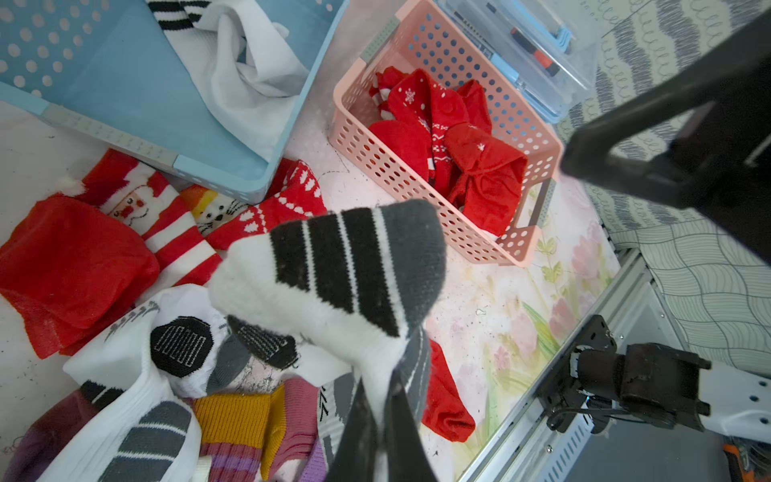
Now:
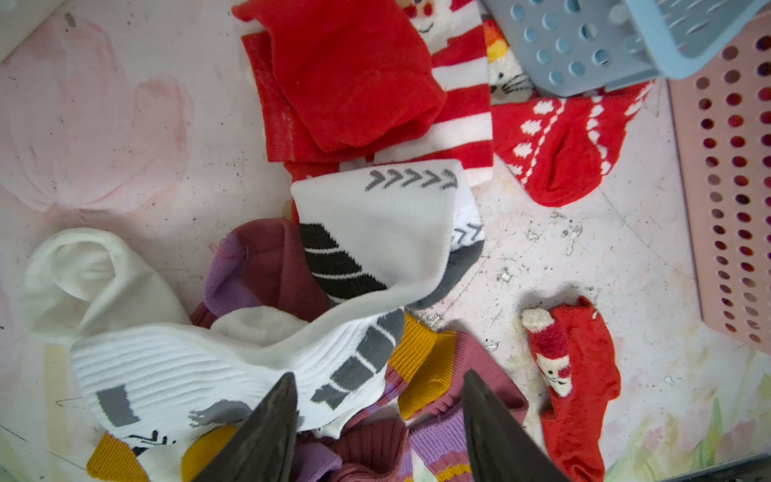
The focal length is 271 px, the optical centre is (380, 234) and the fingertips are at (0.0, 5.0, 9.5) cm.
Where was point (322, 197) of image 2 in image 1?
[83, 362]
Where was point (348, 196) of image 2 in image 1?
[97, 352]
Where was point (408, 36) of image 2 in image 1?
[118, 232]
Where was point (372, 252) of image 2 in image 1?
[127, 376]
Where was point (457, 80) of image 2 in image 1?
[171, 235]
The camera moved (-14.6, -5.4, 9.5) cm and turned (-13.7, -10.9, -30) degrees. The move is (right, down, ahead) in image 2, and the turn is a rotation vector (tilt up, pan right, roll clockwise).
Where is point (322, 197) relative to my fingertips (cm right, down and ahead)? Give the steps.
Same point in image 1: (83, 362)
Lens distortion: small
Without the rotation = (83, 362) rotated by (13.7, 10.9, 30) degrees = (176, 157)
Parallax in x = 176 − 322 = -146 px
Pixels from centre = 176 − 380 = -204 px
Depth = (focal length × move right − pixels from centre × move ahead) ÷ parallax = (271 × (-14.6) − (-204) × 9.5) ÷ (-146) = (-3956.6 − (-1938)) ÷ (-146) = -2018.6 ÷ (-146) = 13.8 cm
Right of the camera = (x − centre x) × depth ÷ focal length = (322 − 380) × 13.8 ÷ 271 = -3.0 cm
Down from the camera = (y − centre y) × depth ÷ focal length = (197 − 234) × 13.8 ÷ 271 = -1.9 cm
From the fingertips = (right, down, depth) − fingertips = (-3.0, -1.9, 13.8) − (0.0, 5.0, 9.5) = (-3.0, -6.9, 4.3) cm
Between the fingers? no
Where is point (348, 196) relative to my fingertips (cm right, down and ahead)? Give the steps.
Same point in image 1: (97, 352)
Lens distortion: small
Without the rotation = (97, 352) rotated by (13.7, 10.9, 30) degrees = (187, 155)
Parallax in x = 187 − 348 = -161 px
Pixels from centre = 187 − 380 = -193 px
Depth = (focal length × move right − pixels from centre × move ahead) ÷ parallax = (271 × (-14.6) − (-193) × 9.5) ÷ (-161) = (-3956.6 − (-1833.5)) ÷ (-161) = -2123.1 ÷ (-161) = 13.2 cm
Right of the camera = (x − centre x) × depth ÷ focal length = (348 − 380) × 13.2 ÷ 271 = -1.6 cm
Down from the camera = (y − centre y) × depth ÷ focal length = (196 − 234) × 13.2 ÷ 271 = -1.9 cm
From the fingertips = (right, down, depth) − fingertips = (-1.6, -1.9, 13.2) − (0.0, 5.0, 9.5) = (-1.6, -6.9, 3.7) cm
Between the fingers? no
